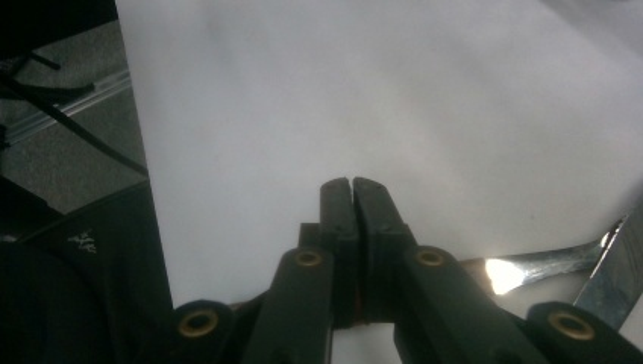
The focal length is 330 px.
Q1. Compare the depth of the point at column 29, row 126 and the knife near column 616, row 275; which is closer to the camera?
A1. knife near column 616, row 275

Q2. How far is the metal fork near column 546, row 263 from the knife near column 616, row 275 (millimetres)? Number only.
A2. 19

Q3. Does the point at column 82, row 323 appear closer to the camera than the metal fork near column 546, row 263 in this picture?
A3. no

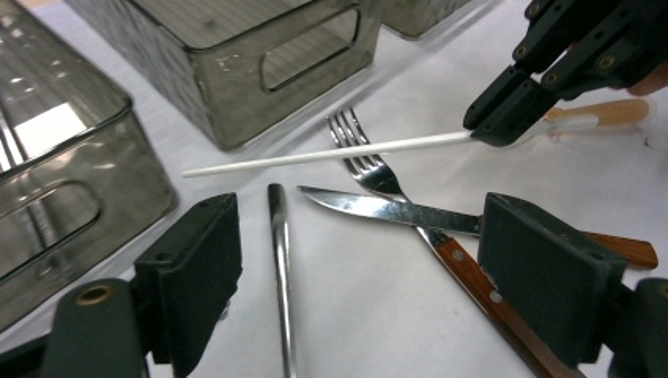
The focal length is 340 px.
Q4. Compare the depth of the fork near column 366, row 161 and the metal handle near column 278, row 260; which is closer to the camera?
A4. metal handle

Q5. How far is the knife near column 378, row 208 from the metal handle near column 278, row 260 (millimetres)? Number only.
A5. 65

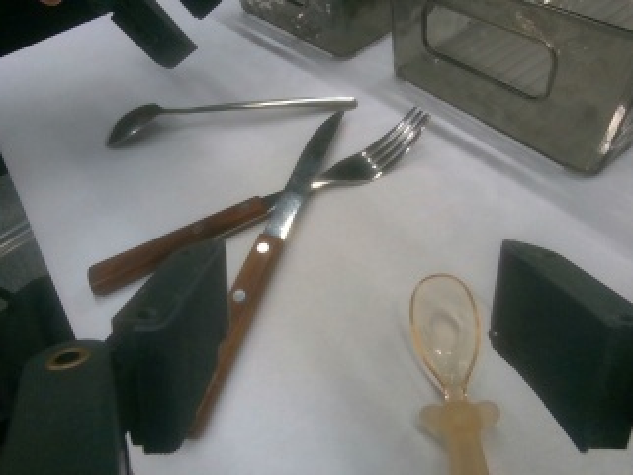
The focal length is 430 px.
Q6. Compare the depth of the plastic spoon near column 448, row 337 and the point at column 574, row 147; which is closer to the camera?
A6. plastic spoon near column 448, row 337

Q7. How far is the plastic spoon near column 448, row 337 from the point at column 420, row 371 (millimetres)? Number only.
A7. 19

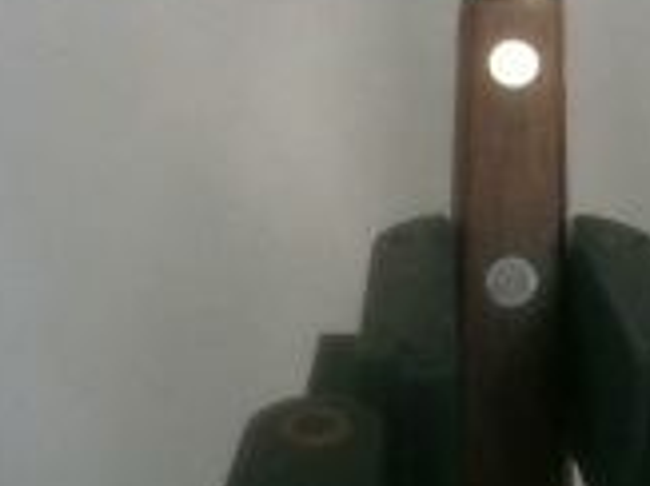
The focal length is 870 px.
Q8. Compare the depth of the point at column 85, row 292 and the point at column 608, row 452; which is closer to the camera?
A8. point at column 608, row 452

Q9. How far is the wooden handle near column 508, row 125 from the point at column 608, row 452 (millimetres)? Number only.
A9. 34

